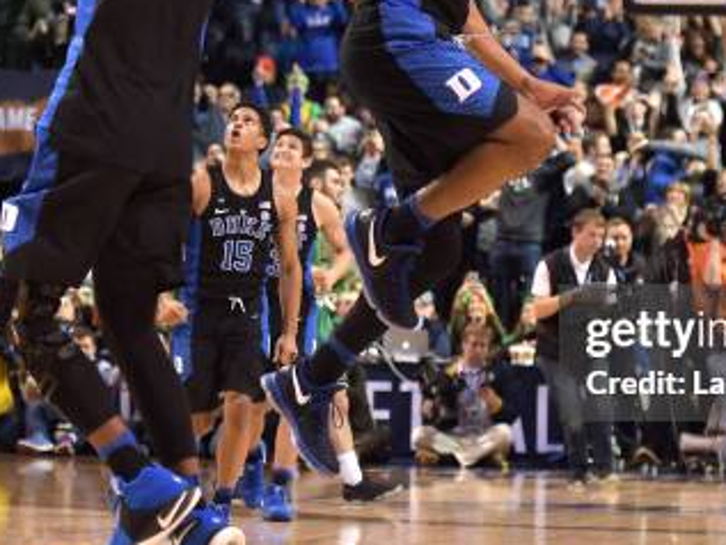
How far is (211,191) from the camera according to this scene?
494 inches

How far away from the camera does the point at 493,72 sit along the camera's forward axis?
800cm

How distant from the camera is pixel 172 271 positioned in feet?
23.0

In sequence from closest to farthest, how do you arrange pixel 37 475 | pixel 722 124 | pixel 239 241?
pixel 239 241, pixel 37 475, pixel 722 124

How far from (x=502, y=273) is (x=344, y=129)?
2175 mm

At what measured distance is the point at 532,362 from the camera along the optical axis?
17.4 metres

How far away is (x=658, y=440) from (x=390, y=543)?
5.99m

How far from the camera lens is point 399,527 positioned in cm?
1250

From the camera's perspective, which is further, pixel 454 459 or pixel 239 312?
pixel 454 459

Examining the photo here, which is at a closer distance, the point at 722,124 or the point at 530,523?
the point at 530,523

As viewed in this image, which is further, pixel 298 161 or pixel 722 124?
pixel 722 124

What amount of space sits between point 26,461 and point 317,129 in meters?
4.13

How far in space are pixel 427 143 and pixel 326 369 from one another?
1032 mm

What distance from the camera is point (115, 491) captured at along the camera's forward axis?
690cm

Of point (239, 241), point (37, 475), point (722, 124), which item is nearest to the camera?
point (239, 241)

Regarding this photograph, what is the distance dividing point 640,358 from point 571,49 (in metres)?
4.49

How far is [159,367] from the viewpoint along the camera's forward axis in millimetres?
6961

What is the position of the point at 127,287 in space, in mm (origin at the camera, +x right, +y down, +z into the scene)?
(-705, 44, 6916)

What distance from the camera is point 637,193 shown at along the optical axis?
1829 cm

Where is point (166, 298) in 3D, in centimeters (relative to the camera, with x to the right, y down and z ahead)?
(-123, 16, 1443)

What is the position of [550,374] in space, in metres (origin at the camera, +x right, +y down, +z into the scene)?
(1.36, 0.74, 16.66)

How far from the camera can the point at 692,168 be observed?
59.9ft

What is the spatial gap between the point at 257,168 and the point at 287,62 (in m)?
8.81
